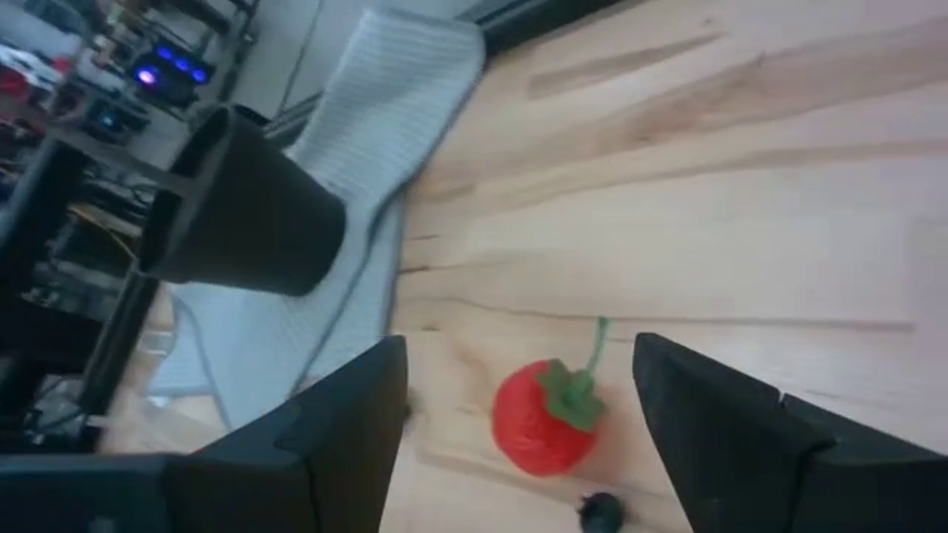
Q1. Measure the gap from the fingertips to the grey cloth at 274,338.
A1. I'd put it at 29.4cm.

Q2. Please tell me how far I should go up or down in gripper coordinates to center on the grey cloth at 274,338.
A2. The gripper should go 11.7cm down.

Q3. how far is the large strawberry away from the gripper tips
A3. Approximately 5.9cm.

